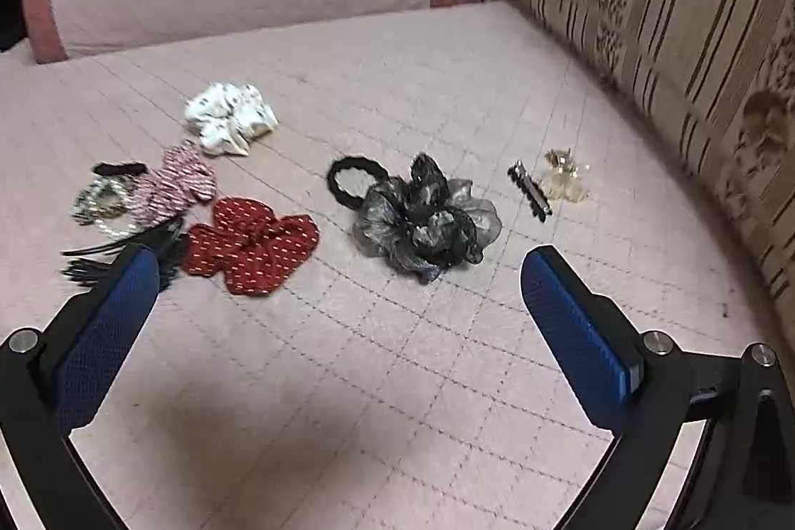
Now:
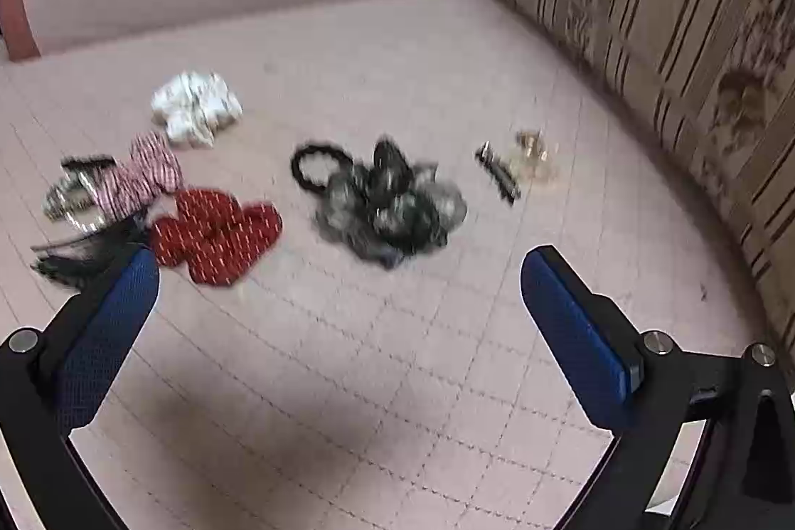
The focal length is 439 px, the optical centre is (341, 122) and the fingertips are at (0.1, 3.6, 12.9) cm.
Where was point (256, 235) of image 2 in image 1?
[294, 247]
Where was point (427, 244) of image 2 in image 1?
[462, 260]
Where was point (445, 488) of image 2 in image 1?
[476, 498]
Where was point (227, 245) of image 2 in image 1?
[264, 255]
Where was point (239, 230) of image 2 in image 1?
[277, 241]
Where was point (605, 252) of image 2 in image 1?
[633, 270]
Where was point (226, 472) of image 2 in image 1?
[251, 479]
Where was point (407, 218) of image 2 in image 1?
[446, 234]
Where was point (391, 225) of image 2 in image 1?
[430, 240]
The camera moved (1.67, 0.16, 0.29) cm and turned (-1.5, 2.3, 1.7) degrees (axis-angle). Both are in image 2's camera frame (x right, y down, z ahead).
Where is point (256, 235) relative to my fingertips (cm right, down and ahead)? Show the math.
Match in image 1: (294, 247)
Lens distortion: small
Without the rotation = (294, 247) rotated by (1.5, -2.3, -1.7) degrees = (280, 237)
Parallax in x = 280 - 256 = 24 px
Pixels from centre = 280 - 341 = -61 px
Depth = (focal length * move right - pixels from centre * move ahead) / parallax = (439 * 1.67 - (-61) * 0.29) / 24 = (733.13 - (-17.69)) / 24 = 750.82 / 24 = 31.3 cm
Right of the camera ≈ -6.3 cm
Down from the camera ≈ 8.4 cm
Offset = (right, down, depth) - fingertips = (-6.3, 8.4, 31.3) - (0.1, 3.6, 12.9) = (-6.4, 4.8, 18.4) cm
Would the fingertips close on that exact spot? no
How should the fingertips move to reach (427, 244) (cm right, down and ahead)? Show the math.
Match in image 1: (462, 260)
Lens distortion: too large to triangulate
Depth ≈ 29.0 cm
Right of the camera ≈ 5.9 cm
Down from the camera ≈ 8.4 cm
Offset = (right, down, depth) - fingertips = (5.9, 8.4, 29.0) - (0.1, 3.6, 12.9) = (5.8, 4.8, 16.1) cm
Would the fingertips close on that exact spot? no
